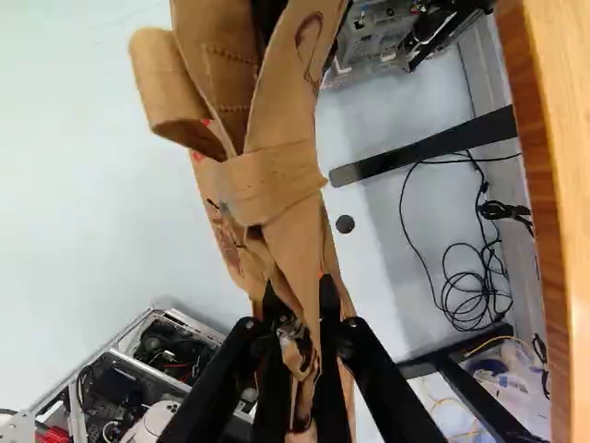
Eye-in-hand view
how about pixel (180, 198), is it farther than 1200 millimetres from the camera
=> No.
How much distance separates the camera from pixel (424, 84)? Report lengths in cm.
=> 79.7 centimetres.
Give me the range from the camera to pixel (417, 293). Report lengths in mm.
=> 932 millimetres.
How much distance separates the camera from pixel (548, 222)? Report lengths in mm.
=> 162 millimetres.
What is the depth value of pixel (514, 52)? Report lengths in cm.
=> 14.4 centimetres.
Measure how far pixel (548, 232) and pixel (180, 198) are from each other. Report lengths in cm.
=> 88.3 centimetres.
